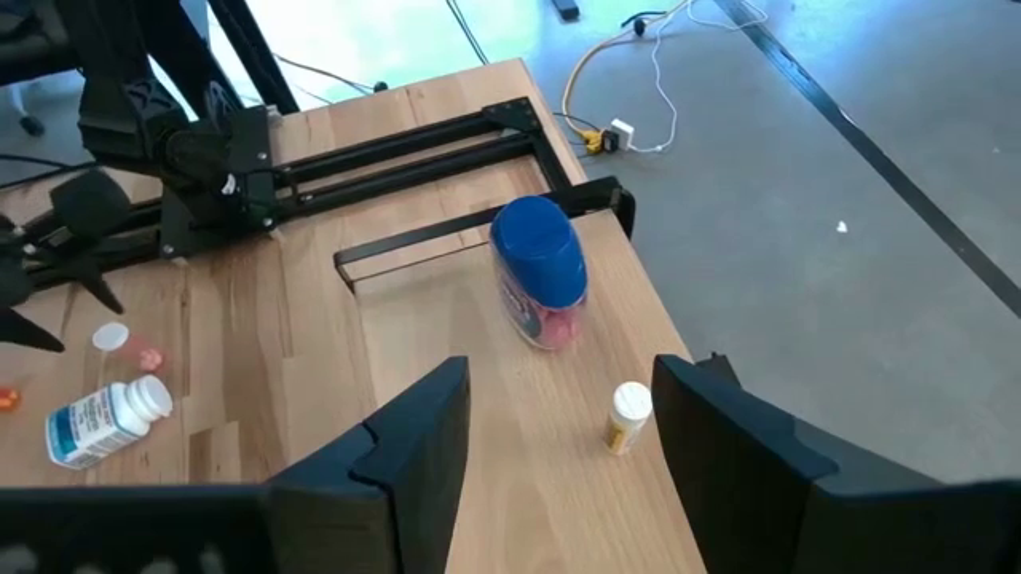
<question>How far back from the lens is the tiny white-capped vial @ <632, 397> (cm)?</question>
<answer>23.6 cm</answer>
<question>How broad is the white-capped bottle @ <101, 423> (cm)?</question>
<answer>5.2 cm</answer>
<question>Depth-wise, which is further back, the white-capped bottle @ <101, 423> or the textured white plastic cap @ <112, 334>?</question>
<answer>The textured white plastic cap</answer>
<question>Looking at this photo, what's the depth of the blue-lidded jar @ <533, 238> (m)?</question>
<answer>0.265 m</answer>
